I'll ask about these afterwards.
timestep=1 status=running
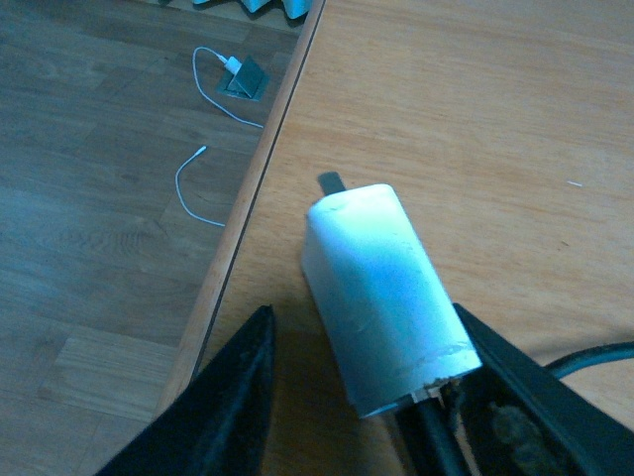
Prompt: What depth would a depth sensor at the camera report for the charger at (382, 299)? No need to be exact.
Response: approximately 3in

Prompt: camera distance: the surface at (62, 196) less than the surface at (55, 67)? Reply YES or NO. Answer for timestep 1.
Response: YES

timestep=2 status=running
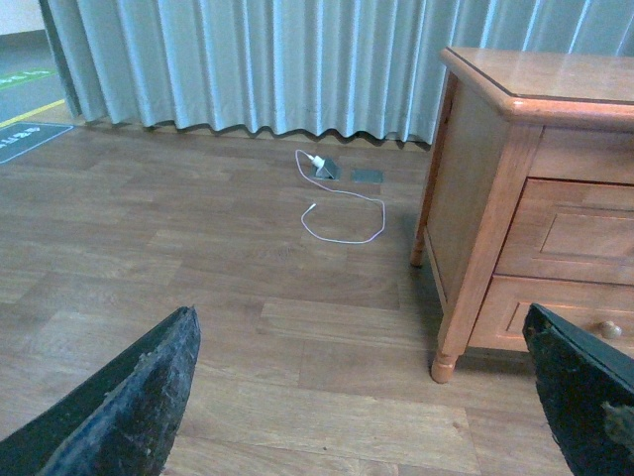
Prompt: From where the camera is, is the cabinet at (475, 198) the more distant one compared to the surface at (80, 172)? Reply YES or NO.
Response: NO

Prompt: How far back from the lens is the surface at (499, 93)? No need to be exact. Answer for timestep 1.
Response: approximately 8in

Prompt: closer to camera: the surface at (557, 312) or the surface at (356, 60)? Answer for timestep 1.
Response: the surface at (557, 312)

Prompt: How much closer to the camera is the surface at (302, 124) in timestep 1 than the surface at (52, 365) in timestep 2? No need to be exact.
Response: 22in

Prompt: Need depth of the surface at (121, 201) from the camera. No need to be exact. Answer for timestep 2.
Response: approximately 49in

